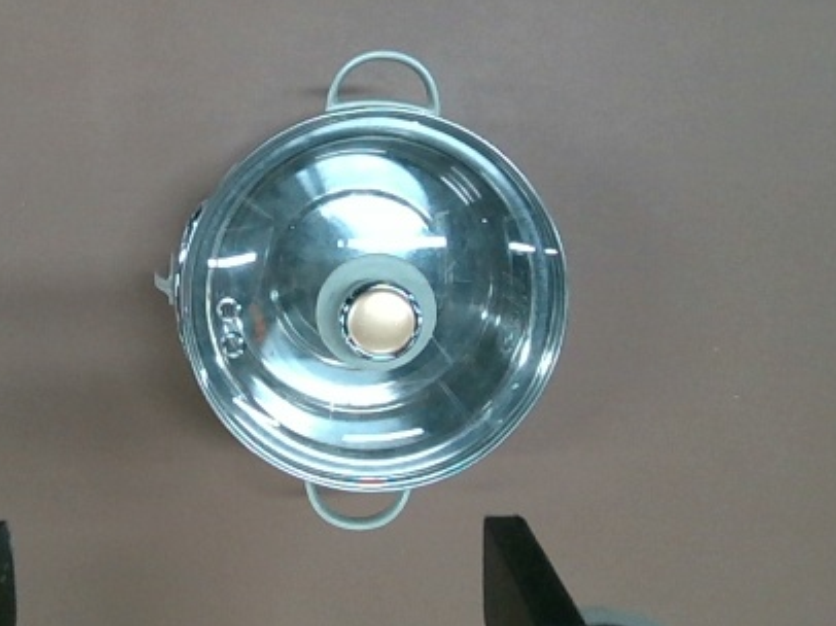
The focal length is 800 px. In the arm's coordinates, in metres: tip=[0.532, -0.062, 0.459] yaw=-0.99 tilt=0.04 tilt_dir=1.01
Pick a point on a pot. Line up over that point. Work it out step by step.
Pot: at (363, 285)
Going straight down, the gripper lands at: (290, 277)
Gap right in the image ≈ 0.044 m
Gap up in the image ≈ 0.012 m
Image right, in the arm's axes = (cos(yaw), sin(yaw)) = (cos(-0.99), sin(-0.99)) = (0.549, -0.836)
Image up, in the arm's axes = (-sin(yaw), cos(yaw)) = (0.836, 0.549)
Move = gap right × image right + gap up × image up = 0.044 × (0.549, -0.836) + 0.012 × (0.836, 0.549) = (0.034, -0.030) m
Target = tip + move = (0.532, -0.062) + (0.034, -0.030) = (0.566, -0.092) m
Length of the move = √(0.034² + (-0.030)²) = 0.045 m
Lined up before moving (within 0.02 m)? 0.045 ≥ 0.02, so no
